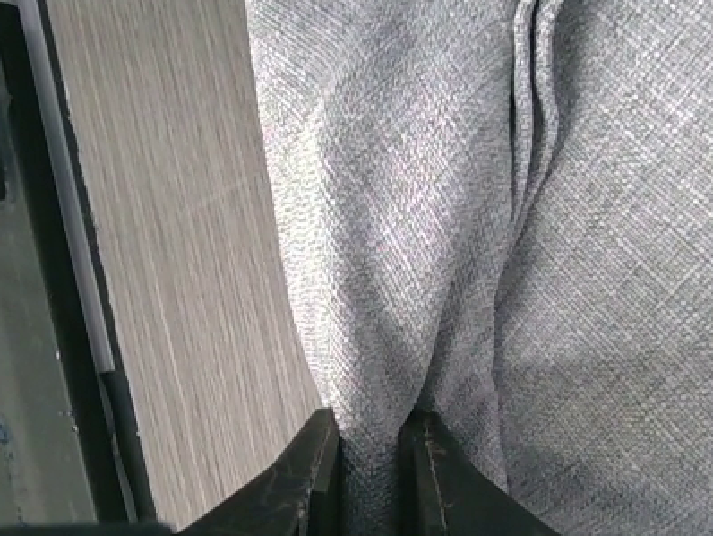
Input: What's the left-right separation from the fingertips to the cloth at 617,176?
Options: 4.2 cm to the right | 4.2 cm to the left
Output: 4.2 cm to the right
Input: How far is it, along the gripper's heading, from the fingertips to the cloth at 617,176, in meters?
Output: 0.020 m
